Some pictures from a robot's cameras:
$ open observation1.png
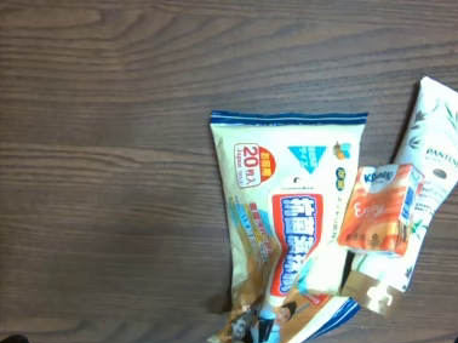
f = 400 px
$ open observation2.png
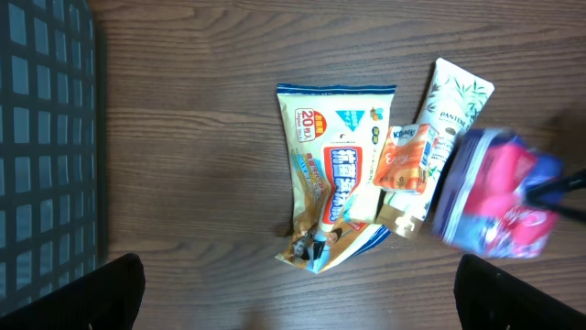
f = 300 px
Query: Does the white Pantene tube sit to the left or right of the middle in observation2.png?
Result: right
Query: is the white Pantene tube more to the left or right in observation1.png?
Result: right
